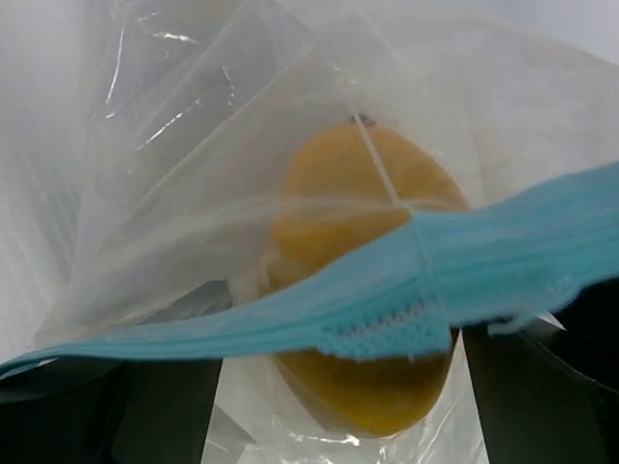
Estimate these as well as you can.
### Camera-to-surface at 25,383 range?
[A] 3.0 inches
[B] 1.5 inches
A

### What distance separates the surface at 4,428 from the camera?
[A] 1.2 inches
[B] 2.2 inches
B

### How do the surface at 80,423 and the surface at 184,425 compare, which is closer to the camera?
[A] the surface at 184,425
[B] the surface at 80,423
B

